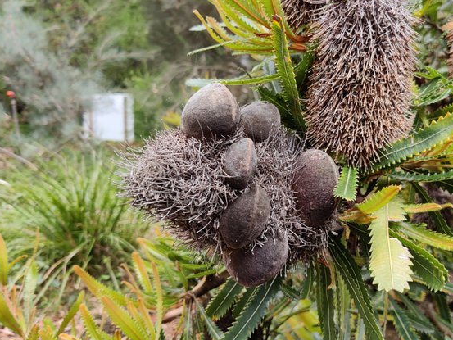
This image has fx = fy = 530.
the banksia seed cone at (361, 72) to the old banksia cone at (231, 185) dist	0.096 m
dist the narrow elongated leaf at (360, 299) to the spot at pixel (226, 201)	0.104 m
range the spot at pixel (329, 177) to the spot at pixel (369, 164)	0.036 m
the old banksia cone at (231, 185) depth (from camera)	0.273 m
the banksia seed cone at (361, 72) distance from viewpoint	0.295 m
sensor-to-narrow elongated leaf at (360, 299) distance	0.311 m
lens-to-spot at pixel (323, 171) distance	0.288 m
